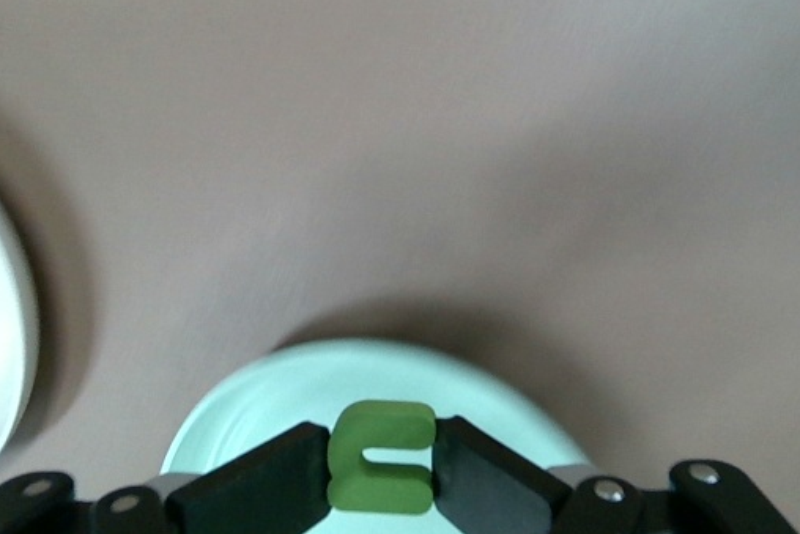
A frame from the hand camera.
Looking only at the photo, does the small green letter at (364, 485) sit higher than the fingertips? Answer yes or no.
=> No
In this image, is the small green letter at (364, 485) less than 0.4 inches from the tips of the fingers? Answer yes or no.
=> No
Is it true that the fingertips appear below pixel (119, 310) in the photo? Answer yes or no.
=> Yes
